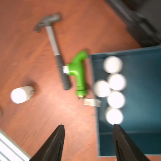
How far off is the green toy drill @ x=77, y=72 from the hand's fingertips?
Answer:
About 5.1in from the green toy drill @ x=77, y=72.
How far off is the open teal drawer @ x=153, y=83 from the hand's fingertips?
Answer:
About 7.7in from the open teal drawer @ x=153, y=83.
